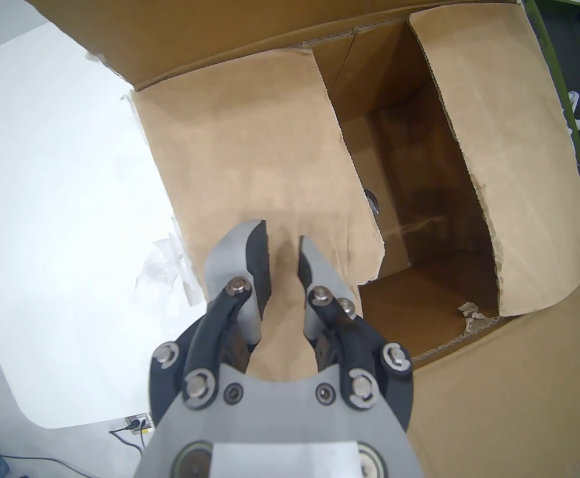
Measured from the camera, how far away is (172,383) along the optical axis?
62mm

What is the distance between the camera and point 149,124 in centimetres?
13.5

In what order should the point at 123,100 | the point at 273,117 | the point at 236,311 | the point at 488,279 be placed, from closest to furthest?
the point at 236,311 → the point at 273,117 → the point at 488,279 → the point at 123,100

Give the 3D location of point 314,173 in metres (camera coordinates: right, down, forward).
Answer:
(0.019, -0.040, 0.129)

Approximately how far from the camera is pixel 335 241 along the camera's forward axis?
0.129m

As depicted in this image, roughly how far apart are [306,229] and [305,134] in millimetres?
57

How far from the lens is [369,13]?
0.428 feet

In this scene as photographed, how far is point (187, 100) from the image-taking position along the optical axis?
5.13 inches

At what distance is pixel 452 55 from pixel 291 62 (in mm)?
117

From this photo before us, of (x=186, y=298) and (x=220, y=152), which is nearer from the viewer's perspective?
(x=220, y=152)

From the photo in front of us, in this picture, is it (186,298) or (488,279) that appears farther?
(186,298)

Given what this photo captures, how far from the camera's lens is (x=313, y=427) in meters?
0.057

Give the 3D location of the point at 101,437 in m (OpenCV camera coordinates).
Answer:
(-0.822, 0.897, 0.878)

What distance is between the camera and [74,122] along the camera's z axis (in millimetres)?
272

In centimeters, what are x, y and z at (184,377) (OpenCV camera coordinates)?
(-2.9, 4.0, 6.1)

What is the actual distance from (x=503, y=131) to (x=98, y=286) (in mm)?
454

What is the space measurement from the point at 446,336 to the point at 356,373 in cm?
14.1

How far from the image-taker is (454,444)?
0.400 ft

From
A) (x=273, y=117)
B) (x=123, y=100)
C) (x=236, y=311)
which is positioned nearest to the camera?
(x=236, y=311)

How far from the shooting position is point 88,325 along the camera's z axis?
28.5 cm

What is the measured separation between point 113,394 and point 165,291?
0.574ft

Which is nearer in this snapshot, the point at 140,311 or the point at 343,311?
the point at 343,311

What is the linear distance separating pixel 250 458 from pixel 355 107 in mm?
322
